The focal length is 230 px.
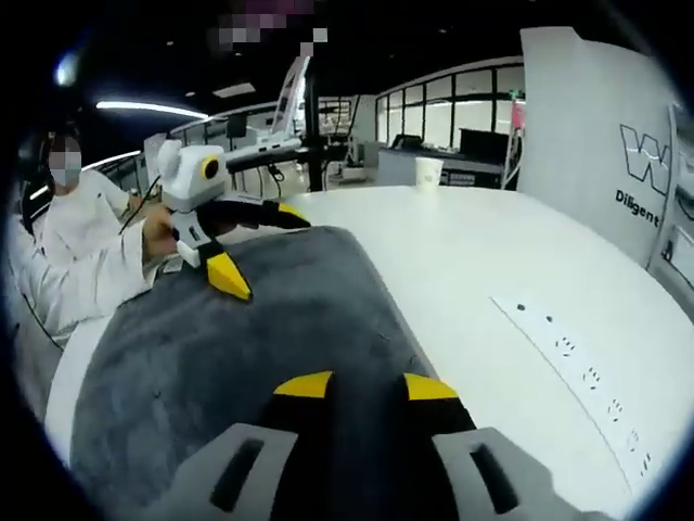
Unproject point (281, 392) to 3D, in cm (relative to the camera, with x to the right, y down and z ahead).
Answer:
(-3.2, 5.0, 8.1)

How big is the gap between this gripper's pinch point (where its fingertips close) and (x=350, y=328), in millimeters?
41

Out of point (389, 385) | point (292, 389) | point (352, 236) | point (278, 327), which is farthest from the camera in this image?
point (352, 236)

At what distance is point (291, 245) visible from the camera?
0.274m

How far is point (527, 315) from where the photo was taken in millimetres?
169

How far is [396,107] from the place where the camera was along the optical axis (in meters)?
4.935

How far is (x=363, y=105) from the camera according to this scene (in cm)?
531.3

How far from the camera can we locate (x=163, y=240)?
21.1 cm

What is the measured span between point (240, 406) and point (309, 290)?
117 millimetres

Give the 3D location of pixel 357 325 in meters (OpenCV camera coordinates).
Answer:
(-0.001, 0.040, 0.165)

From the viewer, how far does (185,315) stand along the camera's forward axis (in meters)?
0.166

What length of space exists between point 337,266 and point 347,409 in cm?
14.8

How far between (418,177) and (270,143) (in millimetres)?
359

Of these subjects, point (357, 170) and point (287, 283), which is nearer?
point (287, 283)

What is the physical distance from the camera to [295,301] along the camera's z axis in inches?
7.39

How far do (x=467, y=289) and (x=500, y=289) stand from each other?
1.54 inches

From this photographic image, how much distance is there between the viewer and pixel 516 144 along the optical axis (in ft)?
5.428

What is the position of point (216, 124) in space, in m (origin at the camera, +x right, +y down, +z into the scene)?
(-3.837, -3.926, 4.327)

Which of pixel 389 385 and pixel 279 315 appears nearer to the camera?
pixel 389 385

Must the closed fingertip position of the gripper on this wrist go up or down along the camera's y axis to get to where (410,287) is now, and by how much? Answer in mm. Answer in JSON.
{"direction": "up", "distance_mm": 40}

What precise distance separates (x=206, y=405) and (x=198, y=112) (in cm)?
680.3

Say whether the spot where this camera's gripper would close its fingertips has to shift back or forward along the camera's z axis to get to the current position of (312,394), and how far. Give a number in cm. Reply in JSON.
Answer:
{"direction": "back", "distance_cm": 4.6}

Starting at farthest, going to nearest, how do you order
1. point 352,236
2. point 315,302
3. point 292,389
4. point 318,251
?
point 352,236 → point 318,251 → point 315,302 → point 292,389

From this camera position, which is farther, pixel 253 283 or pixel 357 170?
pixel 357 170

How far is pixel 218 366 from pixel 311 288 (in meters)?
0.106

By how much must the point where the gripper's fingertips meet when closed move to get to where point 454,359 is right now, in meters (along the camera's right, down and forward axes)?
(0.055, 0.006, 0.012)

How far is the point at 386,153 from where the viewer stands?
2393 mm
